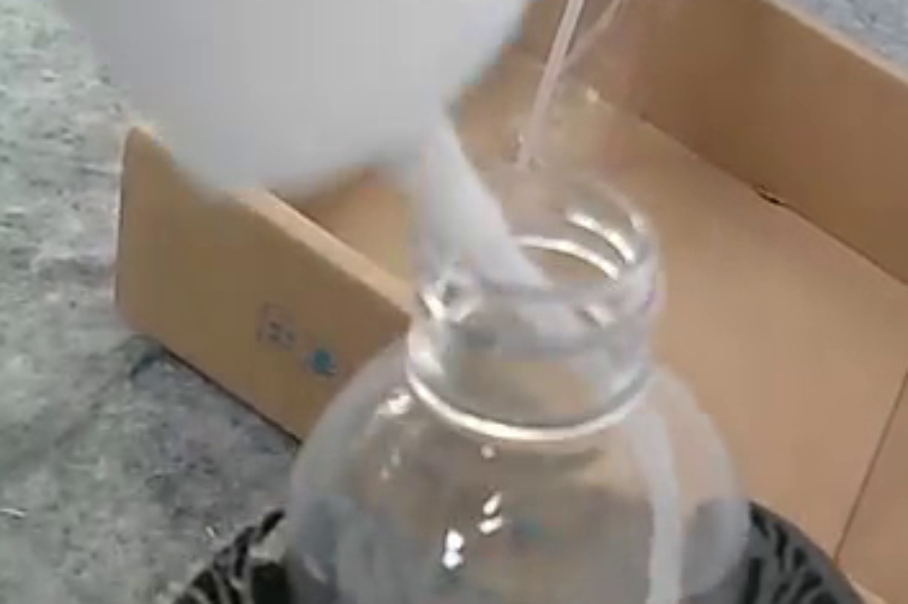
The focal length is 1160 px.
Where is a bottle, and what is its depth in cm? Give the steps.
Position in the image: (482, 535)
Edges: (289, 537), (744, 537)
Size in the image = 744 − 289 = 455 px
Actual size ≈ 4.6 cm
Depth = focal length × actual size ÷ size in the image = 1160 × 4.6 ÷ 455 = 11.7 cm
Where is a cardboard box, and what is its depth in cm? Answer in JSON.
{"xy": [855, 232], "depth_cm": 32.0}
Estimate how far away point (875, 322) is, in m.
0.308
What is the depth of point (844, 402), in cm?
28.5
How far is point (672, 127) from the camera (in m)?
0.327
